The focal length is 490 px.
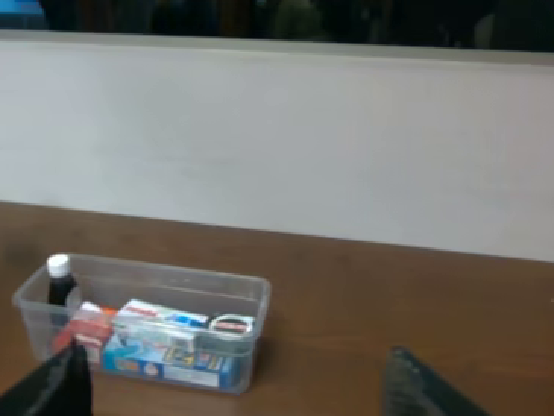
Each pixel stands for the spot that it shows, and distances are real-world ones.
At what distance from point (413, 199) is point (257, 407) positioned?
542 millimetres

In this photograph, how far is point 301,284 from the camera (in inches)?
33.51

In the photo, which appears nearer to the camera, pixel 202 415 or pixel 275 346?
pixel 202 415

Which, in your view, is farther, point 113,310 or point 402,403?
point 113,310

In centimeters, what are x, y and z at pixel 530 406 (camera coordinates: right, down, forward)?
(31.3, 24.6, 63.9)

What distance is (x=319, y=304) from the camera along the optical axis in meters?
0.803

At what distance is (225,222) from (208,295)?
0.345 m

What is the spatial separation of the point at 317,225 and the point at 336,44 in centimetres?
35.3

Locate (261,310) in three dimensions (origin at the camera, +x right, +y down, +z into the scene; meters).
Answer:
(-0.021, 0.128, 0.621)

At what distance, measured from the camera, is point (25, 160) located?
103.4cm

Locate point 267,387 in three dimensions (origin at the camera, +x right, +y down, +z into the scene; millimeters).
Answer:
(-13, 227, 624)

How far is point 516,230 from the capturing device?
3.207 feet

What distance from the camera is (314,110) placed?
92.8cm

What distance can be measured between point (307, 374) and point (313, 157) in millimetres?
444

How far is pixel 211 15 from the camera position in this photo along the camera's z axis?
0.904 metres

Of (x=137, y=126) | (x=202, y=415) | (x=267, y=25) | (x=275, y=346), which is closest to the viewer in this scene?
(x=202, y=415)

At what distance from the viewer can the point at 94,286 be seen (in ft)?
2.372

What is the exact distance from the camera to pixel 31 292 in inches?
24.75

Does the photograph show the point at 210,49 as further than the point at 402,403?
Yes

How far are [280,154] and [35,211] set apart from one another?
547 mm

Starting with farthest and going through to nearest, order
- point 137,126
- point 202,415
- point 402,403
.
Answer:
point 137,126, point 202,415, point 402,403

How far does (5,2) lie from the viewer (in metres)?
0.937

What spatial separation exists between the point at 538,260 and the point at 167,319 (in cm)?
73.9
